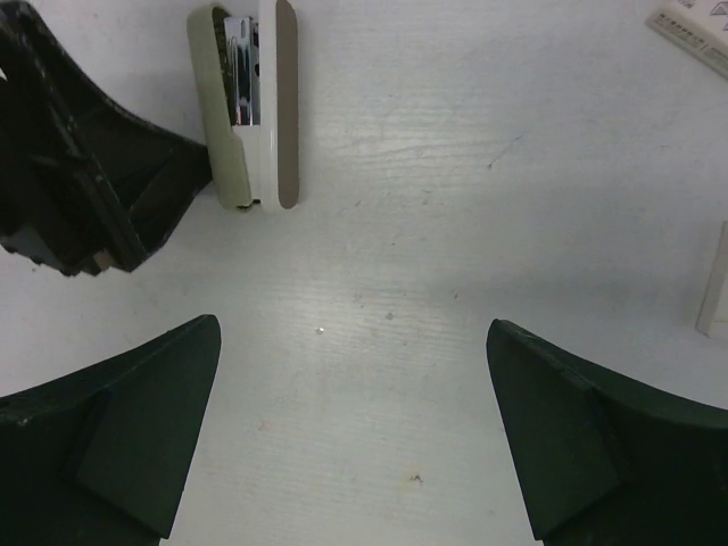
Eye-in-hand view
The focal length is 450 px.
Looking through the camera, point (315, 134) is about 241 millimeters away.
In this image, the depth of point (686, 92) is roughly 196 millimeters.
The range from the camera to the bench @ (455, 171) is 227 millimeters.
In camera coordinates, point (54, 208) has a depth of 162 millimeters.
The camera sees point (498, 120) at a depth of 217 millimeters.
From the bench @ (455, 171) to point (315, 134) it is 77 millimeters.
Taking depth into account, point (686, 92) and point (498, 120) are 80 millimeters apart.
